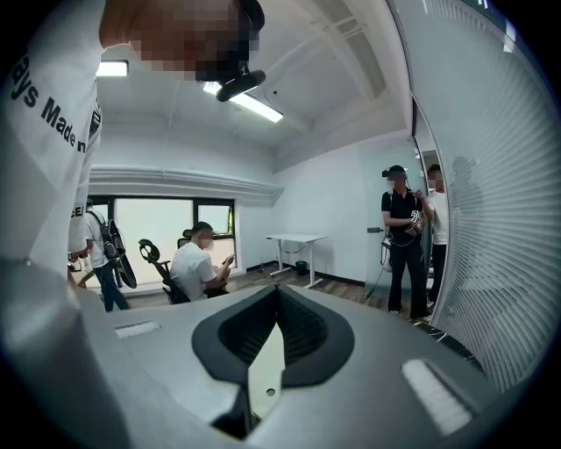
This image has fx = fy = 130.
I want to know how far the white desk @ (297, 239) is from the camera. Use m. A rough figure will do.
2.1 metres
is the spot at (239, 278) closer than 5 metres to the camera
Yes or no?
Yes
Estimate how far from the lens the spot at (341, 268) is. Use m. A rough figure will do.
2.2 metres
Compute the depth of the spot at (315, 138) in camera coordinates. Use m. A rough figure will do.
2.5 metres
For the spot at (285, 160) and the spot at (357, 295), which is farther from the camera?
The spot at (285, 160)
